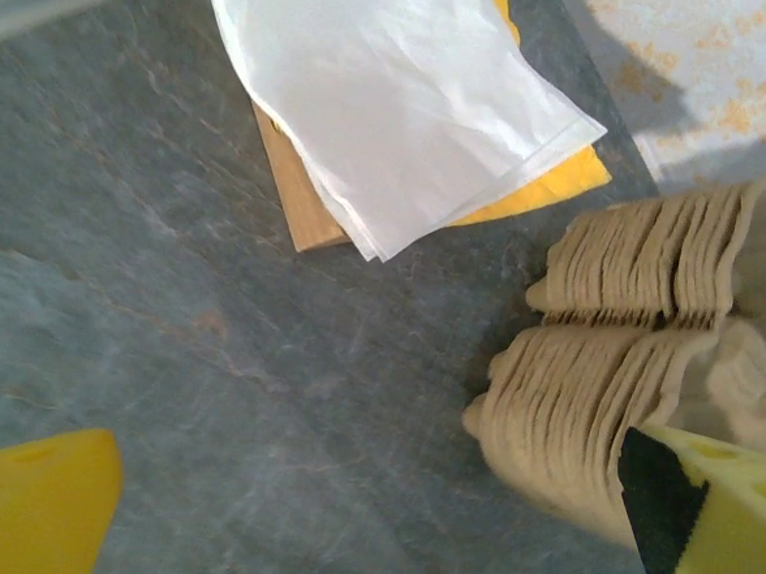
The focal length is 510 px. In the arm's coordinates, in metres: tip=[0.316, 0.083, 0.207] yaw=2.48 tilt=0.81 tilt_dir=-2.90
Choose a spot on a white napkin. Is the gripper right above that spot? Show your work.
White napkin: at (379, 54)
Where the gripper would land: (159, 384)
Gap right in the picture ≈ 0.107 m
Gap up in the picture ≈ 0.188 m
Picture right, in the arm's axes = (cos(yaw), sin(yaw)) = (cos(2.48), sin(2.48)) = (-0.789, 0.614)
Picture up, in the arm's axes = (-sin(yaw), cos(yaw)) = (-0.614, -0.789)
Move = gap right · picture right + gap up · picture up = 0.107 · (-0.789, 0.614) + 0.188 · (-0.614, -0.789) = (-0.200, -0.083) m
New position = tip + move = (0.316, 0.083) + (-0.200, -0.083) = (0.116, 0.000) m
Length of the move = √((-0.200)² + (-0.083)²) = 0.217 m
Lined up (within 0.02 m)? 0.217 ≥ 0.02, so no
